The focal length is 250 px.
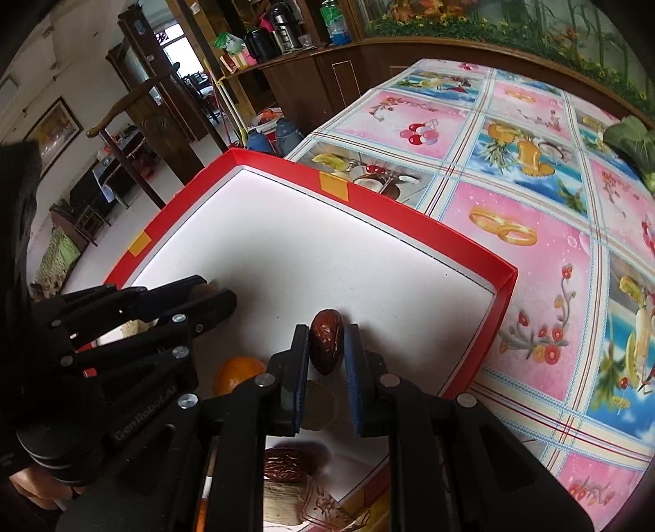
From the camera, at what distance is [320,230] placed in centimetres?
17.3

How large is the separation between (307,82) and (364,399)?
1.490m

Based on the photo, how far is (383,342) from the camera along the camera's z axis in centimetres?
12.5

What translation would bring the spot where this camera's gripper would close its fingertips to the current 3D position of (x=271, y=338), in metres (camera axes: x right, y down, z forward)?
(-0.032, 0.003, 0.011)

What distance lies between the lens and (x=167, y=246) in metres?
0.210

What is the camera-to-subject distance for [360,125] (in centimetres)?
24.5

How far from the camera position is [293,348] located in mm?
99

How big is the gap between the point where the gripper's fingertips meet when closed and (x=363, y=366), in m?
0.044

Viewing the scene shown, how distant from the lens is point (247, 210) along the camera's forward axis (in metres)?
0.204

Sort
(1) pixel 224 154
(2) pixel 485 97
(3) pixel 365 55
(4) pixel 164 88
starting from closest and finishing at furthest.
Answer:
(1) pixel 224 154
(2) pixel 485 97
(3) pixel 365 55
(4) pixel 164 88

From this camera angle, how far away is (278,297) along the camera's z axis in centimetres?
15.3

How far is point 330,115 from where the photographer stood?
125.0 centimetres

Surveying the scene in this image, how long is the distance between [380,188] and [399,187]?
1.5 cm

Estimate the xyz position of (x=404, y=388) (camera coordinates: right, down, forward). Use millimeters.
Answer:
(26, 39, 73)

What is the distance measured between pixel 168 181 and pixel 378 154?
307.2 centimetres

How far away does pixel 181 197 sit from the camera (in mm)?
209

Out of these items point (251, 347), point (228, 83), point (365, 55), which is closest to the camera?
point (251, 347)

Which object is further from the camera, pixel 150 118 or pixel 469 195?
pixel 150 118

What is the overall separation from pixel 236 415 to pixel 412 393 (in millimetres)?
54

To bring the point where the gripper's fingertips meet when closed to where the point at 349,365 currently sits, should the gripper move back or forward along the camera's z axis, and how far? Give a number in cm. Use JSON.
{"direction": "back", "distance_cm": 3.5}

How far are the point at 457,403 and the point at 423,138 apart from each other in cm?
23.7

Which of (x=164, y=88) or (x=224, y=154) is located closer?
(x=224, y=154)

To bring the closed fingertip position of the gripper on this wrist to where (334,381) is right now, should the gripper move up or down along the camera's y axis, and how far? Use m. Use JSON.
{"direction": "down", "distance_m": 0.020}

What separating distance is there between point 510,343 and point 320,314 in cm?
10.7

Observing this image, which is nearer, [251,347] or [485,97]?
[251,347]

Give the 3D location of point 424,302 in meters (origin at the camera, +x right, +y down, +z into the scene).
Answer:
(0.055, 0.018, 0.131)

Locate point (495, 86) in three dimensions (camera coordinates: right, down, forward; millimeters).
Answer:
(271, -290, 246)
